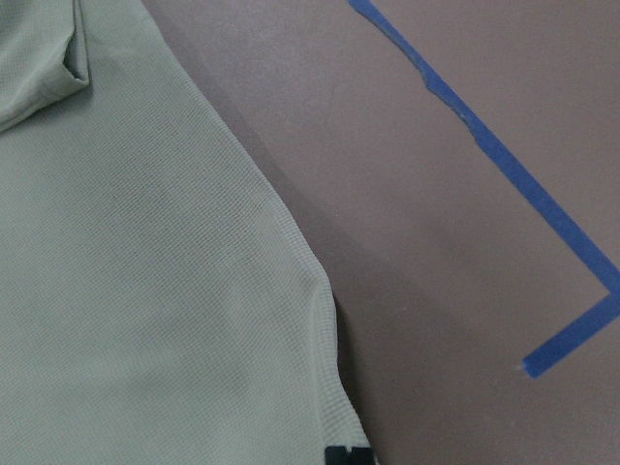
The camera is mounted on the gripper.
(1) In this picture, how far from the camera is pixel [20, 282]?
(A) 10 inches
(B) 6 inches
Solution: A
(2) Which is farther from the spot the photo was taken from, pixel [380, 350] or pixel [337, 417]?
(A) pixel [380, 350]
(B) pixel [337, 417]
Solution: A
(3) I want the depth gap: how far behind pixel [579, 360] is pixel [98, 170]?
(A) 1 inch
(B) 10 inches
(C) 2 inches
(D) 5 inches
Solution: C
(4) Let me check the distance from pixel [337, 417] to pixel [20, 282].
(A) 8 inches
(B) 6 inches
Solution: A
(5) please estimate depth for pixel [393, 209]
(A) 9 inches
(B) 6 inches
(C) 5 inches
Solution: A
